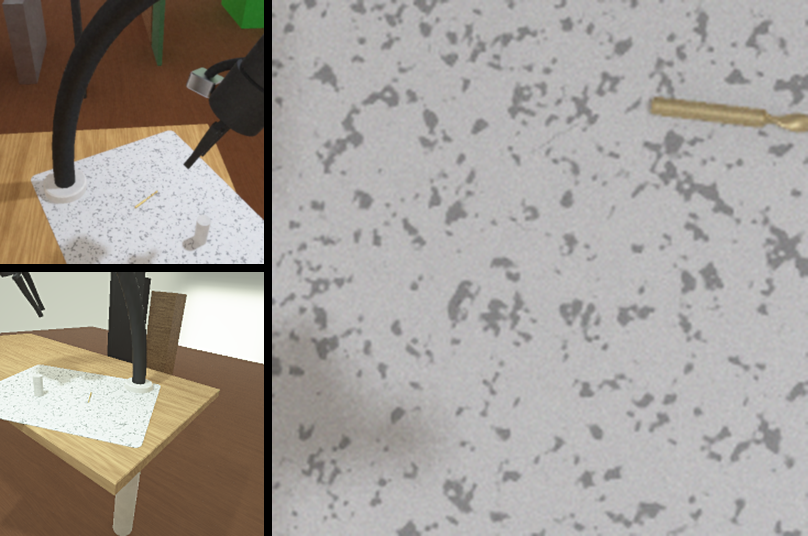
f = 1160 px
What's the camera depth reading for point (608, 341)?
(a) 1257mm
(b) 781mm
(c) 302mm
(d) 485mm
(c)
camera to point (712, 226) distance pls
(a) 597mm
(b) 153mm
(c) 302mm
(c)
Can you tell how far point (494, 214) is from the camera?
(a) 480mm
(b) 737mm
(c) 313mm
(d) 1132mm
(c)
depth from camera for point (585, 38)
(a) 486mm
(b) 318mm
(b)
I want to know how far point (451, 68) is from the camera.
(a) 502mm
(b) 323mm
(b)
